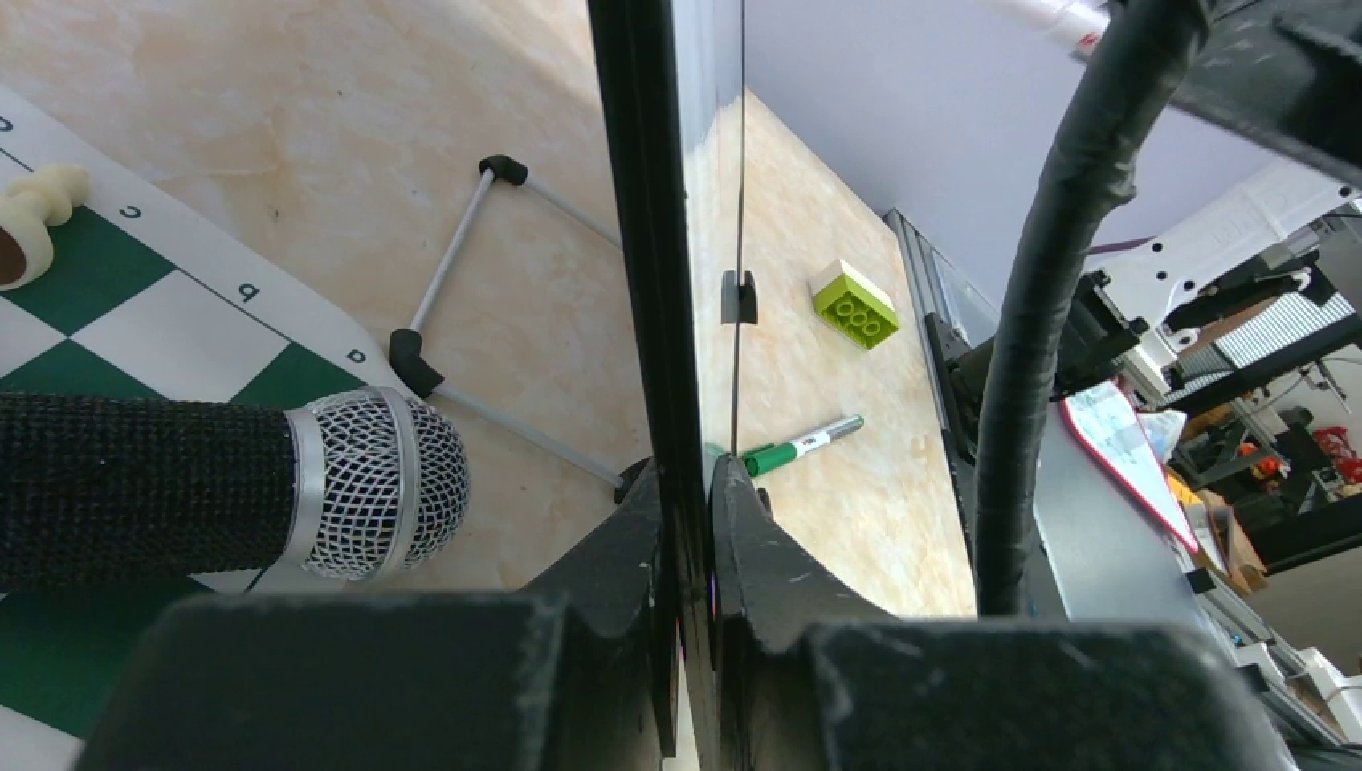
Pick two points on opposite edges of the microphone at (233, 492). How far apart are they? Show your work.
Actual size ≈ 3.7 cm
Edge pixels: (232, 406), (235, 570)
Apparent size = √((235 - 232)² + (570 - 406)²) = 164 px
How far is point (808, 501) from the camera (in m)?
0.381
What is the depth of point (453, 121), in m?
0.342
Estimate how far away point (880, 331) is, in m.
0.551
